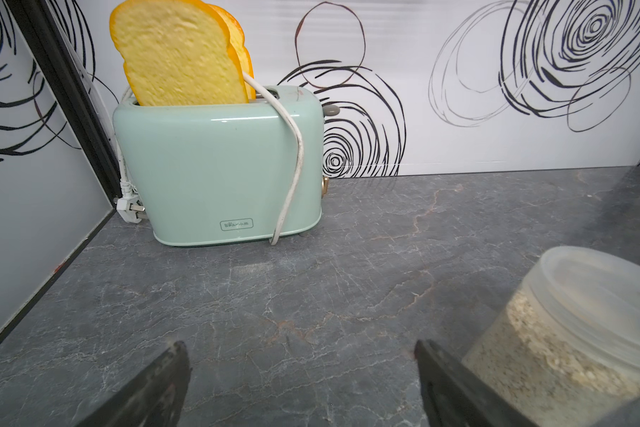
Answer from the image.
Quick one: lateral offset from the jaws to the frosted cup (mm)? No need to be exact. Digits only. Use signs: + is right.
134
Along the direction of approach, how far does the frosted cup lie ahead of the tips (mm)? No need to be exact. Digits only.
17
